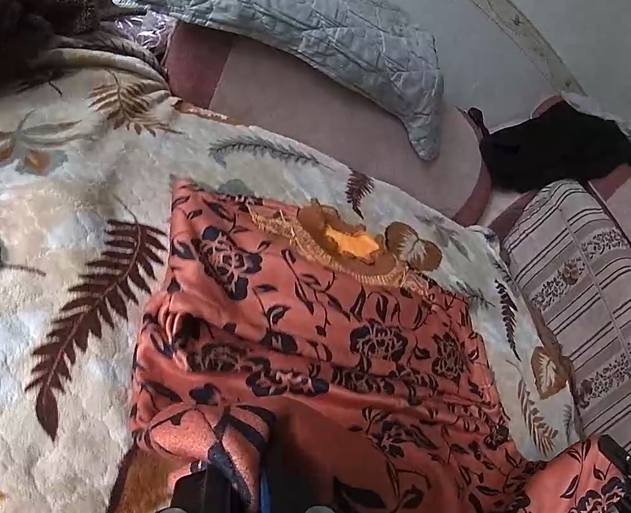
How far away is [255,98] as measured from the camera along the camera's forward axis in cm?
65.8

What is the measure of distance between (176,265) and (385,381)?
219mm

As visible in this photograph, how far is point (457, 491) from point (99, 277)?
14.99 inches

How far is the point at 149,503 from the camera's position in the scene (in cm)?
18.1

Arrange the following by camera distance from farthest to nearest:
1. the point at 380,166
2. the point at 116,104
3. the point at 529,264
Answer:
the point at 529,264 → the point at 380,166 → the point at 116,104

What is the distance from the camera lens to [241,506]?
8.9 cm

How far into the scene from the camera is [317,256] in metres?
0.46

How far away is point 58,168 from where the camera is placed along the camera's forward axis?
30.9 cm

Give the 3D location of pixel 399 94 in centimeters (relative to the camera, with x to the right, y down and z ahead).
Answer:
(16.3, -30.0, 66.7)

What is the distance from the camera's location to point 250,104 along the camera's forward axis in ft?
2.17

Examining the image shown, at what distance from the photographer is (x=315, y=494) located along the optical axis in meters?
0.09

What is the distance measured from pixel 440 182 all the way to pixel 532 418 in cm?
52.9

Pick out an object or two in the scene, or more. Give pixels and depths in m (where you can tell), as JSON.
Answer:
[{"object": "striped cloth", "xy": [603, 297]}, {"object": "pale quilted pillow", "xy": [303, 22], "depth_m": 0.547}]

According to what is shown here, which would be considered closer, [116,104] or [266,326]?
[266,326]

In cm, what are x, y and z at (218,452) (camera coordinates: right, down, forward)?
(-2.7, 5.7, 10.2)

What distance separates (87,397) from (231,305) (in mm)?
136

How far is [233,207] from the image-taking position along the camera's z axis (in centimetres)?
42.5

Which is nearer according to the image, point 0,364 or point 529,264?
point 0,364
